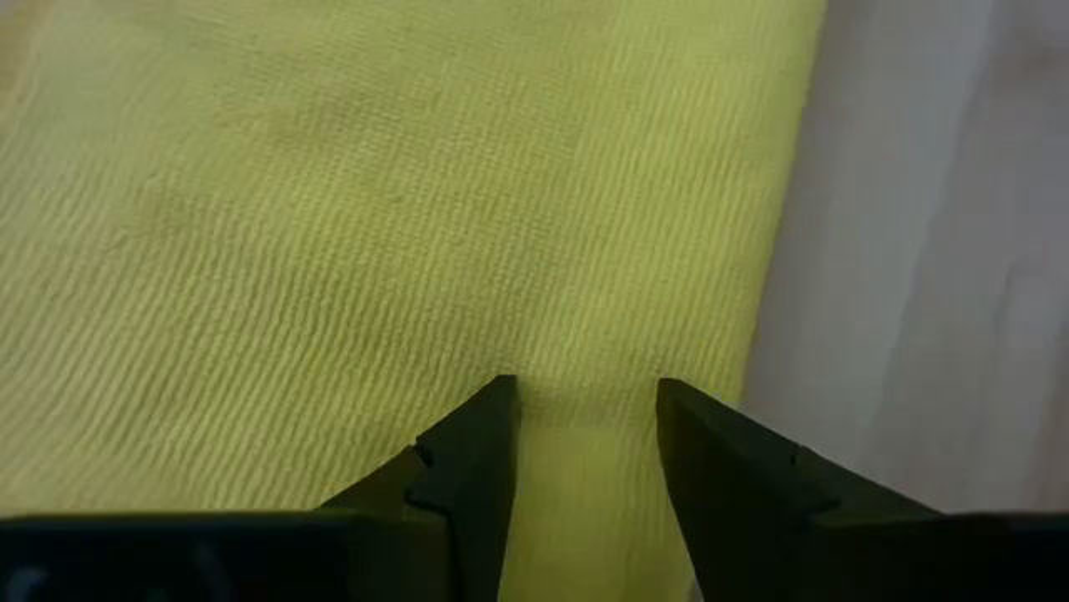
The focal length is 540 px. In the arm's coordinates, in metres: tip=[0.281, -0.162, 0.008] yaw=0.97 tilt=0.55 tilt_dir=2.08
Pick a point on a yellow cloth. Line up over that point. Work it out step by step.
Yellow cloth: at (334, 218)
Spot straight below the gripper: (588, 400)
Offset right in the picture ≈ -0.051 m
Offset up in the picture ≈ 0.035 m
Picture right, in the arm's axes = (cos(yaw), sin(yaw)) = (cos(0.97), sin(0.97)) = (0.565, 0.825)
Picture up, in the arm's axes = (-sin(yaw), cos(yaw)) = (-0.825, 0.565)
Move = offset right × picture right + offset up × picture up = -0.051 × (0.565, 0.825) + 0.035 × (-0.825, 0.565) = (-0.058, -0.022) m
Target = tip + move = (0.281, -0.162) + (-0.058, -0.022) = (0.223, -0.184) m
Distance to move = √((-0.058)² + (-0.022)²) = 0.062 m
Already lined up (within 0.02 m)? 0.062 ≥ 0.02, so no
